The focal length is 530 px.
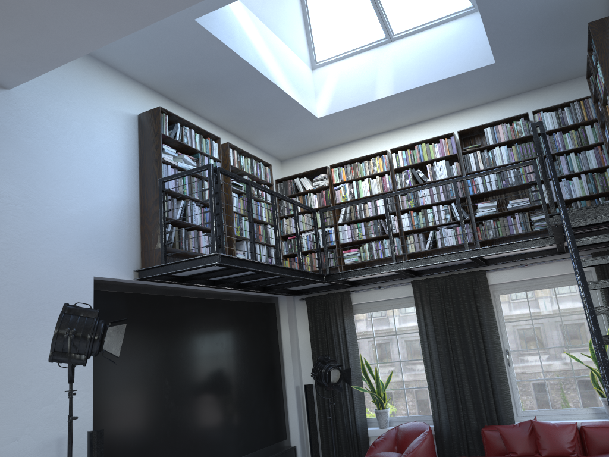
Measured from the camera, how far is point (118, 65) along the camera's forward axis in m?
5.20

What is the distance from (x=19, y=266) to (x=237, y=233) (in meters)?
2.60

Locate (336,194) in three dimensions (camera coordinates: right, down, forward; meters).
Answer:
(0.45, -0.18, 7.39)

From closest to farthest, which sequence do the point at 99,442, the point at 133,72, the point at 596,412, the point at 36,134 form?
1. the point at 99,442
2. the point at 36,134
3. the point at 133,72
4. the point at 596,412

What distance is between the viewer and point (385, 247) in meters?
6.89

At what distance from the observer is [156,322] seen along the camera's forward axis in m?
5.20

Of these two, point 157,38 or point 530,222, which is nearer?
point 157,38

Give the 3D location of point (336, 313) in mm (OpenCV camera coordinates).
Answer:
(443, 1456, 7204)

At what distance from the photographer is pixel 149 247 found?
4.99 metres

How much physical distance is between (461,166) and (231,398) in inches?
158

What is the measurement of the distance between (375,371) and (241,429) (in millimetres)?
1770

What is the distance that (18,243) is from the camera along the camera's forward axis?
3920 millimetres

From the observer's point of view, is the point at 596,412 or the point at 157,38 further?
the point at 596,412

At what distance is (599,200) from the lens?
19.2ft

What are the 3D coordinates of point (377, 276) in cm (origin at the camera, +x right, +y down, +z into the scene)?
(98, 92, 700)

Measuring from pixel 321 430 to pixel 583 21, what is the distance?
18.8ft

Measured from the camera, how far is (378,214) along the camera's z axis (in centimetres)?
702

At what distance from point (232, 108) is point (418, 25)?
246cm

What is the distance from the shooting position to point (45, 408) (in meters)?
3.84

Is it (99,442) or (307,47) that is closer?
(99,442)

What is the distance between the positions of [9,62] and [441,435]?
5857mm

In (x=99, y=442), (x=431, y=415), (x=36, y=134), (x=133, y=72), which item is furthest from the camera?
(x=431, y=415)

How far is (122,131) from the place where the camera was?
517 cm
